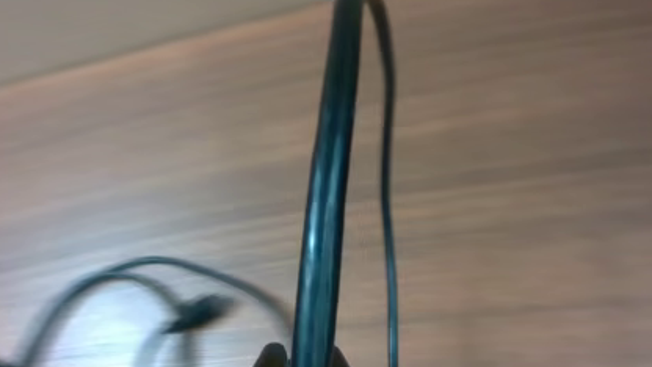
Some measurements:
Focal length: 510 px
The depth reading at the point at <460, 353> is three hundred forty-eight millimetres.
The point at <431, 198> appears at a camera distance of four hundred three millimetres.
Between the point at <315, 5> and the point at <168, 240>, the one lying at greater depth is the point at <315, 5>.
